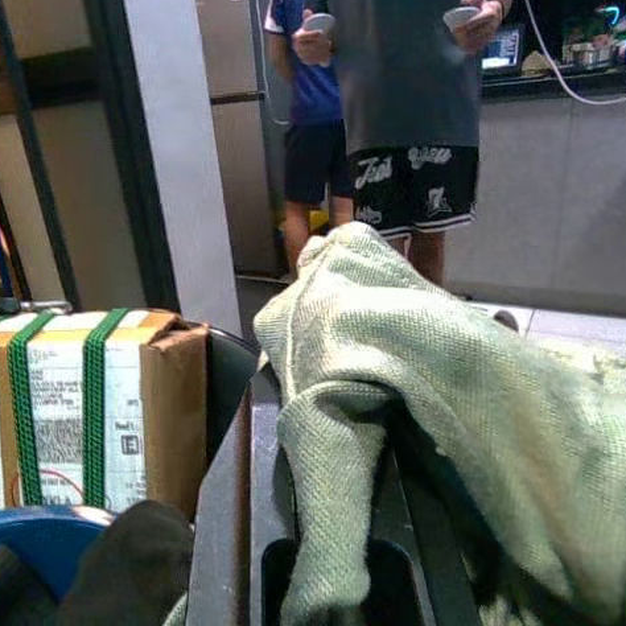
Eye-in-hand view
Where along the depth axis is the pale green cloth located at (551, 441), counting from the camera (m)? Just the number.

0.067

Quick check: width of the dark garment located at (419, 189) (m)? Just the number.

0.167

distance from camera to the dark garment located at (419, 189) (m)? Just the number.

1.051

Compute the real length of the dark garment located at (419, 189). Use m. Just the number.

0.238

